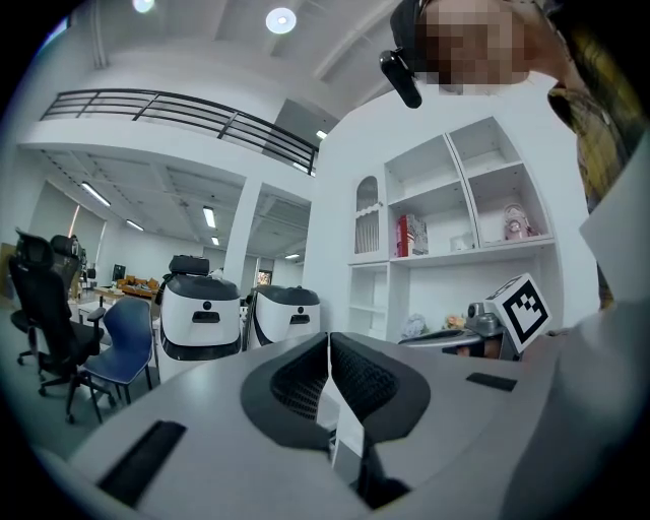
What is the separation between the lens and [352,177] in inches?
60.51

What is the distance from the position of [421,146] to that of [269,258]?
7.274 metres

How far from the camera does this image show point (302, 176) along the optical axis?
7.194ft

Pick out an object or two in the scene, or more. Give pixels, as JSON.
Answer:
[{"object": "railed mezzanine", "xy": [172, 107]}]

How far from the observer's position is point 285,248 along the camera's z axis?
226.18 inches

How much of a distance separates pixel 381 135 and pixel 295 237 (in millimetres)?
3717

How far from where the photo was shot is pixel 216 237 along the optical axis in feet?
15.190

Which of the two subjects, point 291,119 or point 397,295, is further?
point 291,119

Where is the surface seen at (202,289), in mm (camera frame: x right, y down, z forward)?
(-730, 186, 767)

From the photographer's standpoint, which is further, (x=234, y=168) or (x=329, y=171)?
(x=329, y=171)

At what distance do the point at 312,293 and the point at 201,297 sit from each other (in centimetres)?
80.9

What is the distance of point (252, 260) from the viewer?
6.811 meters

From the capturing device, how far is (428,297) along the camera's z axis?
0.727 m

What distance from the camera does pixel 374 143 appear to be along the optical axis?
1.324 metres

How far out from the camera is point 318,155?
251.5cm

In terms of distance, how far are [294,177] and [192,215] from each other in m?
2.960

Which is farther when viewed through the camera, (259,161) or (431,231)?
(259,161)

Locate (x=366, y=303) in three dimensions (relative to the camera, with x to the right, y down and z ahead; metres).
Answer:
(0.278, 0.298, 0.990)
